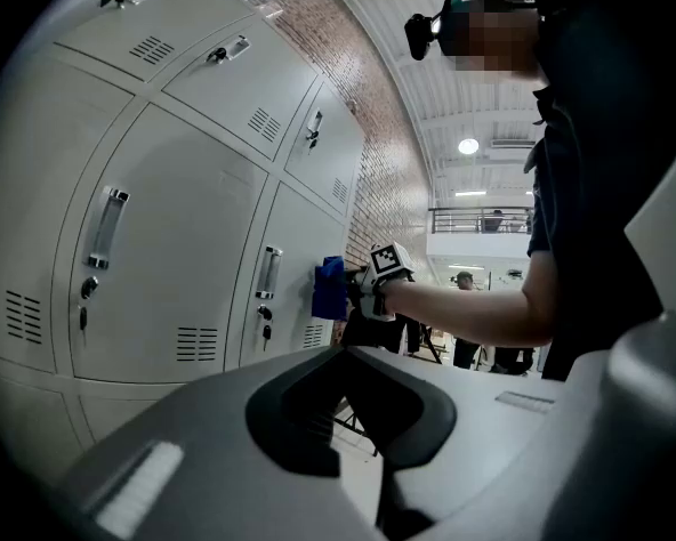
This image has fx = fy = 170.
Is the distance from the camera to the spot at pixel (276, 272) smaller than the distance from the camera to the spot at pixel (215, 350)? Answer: no
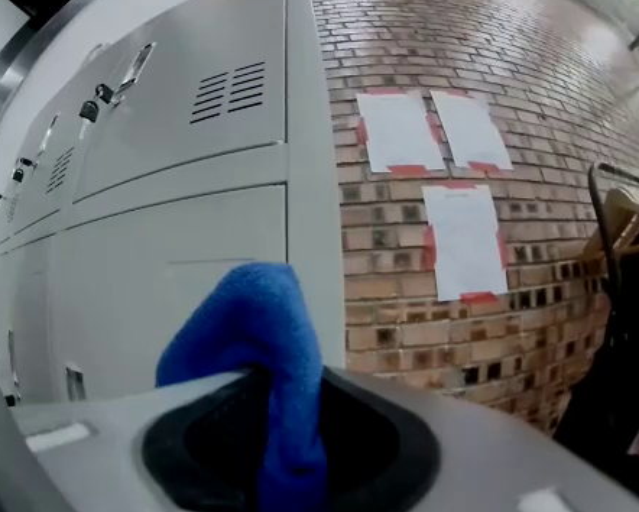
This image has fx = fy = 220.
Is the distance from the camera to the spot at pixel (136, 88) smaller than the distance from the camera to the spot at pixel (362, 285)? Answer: yes
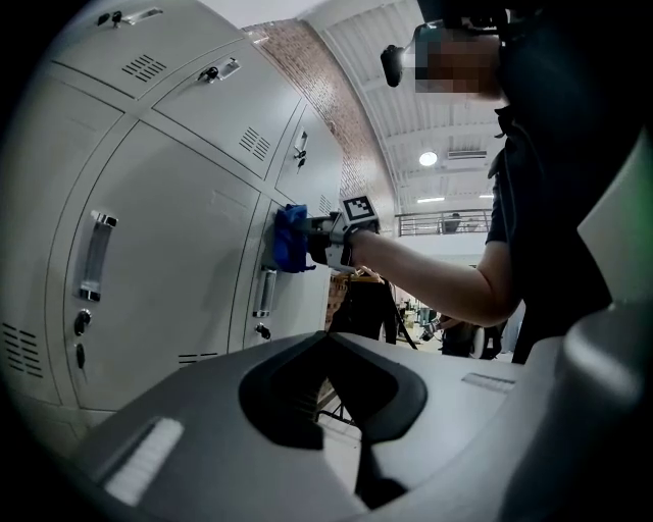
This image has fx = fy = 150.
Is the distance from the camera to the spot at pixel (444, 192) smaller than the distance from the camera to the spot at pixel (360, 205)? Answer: no
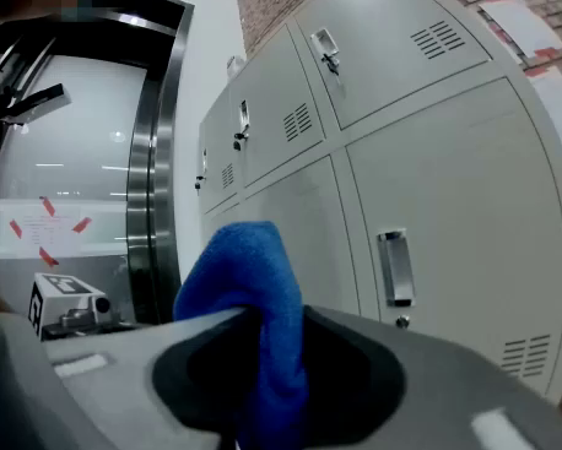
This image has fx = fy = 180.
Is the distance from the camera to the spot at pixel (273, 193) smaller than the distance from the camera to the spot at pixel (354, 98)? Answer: no
